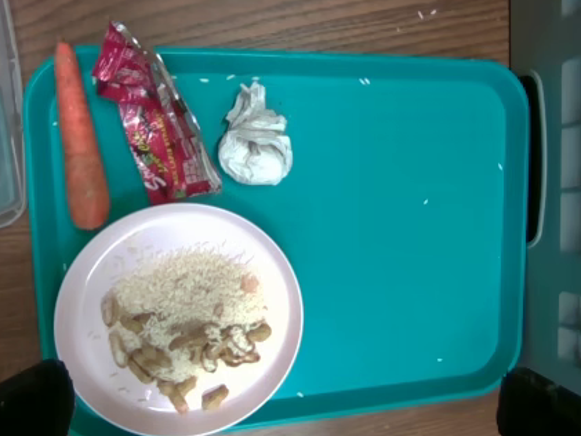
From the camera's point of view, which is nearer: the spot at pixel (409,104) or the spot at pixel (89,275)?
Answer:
the spot at pixel (89,275)
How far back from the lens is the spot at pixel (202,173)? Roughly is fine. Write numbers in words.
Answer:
three hundred twenty-three millimetres
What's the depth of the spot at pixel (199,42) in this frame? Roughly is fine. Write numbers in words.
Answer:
three hundred forty-nine millimetres
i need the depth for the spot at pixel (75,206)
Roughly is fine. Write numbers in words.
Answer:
three hundred eleven millimetres
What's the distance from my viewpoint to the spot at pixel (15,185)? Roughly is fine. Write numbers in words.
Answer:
three hundred nineteen millimetres
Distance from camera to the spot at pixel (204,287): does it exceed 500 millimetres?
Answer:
no
